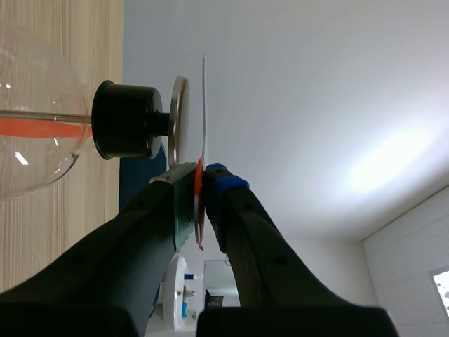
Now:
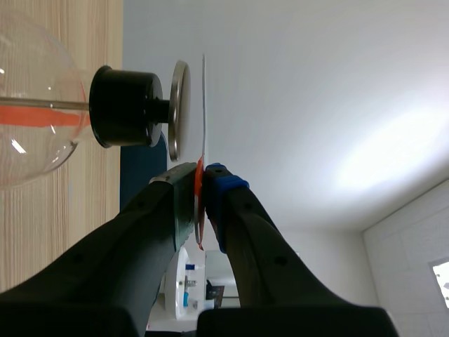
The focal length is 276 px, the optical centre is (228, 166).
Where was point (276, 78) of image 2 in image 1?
[275, 87]
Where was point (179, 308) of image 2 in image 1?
[177, 319]
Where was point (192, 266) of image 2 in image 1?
[191, 276]
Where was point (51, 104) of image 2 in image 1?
[55, 118]
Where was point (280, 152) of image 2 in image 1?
[279, 161]
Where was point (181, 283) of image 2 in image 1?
[179, 293]
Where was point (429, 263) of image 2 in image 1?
[430, 272]
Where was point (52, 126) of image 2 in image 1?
[54, 138]
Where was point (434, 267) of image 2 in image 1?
[434, 276]
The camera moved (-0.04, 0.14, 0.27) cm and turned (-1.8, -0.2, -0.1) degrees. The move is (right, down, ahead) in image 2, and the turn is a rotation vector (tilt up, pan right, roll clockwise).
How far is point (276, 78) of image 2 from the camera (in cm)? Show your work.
Match in image 1: (275, 87)
Lens distortion: small
With the camera's turn undone = (275, 87) rotated by (1.8, 0.2, 0.1) degrees = (277, 78)
Parallax in x = 277 − 276 = 1 px, too small to triangulate
Depth ≈ 117.3 cm
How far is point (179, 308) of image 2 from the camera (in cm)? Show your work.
Match in image 1: (177, 319)
Lens distortion: small
With the camera's turn undone = (177, 319) rotated by (1.8, 0.2, 0.1) degrees = (179, 308)
Parallax in x = 179 − 179 = 0 px, too small to triangulate
Depth ≈ 218.0 cm
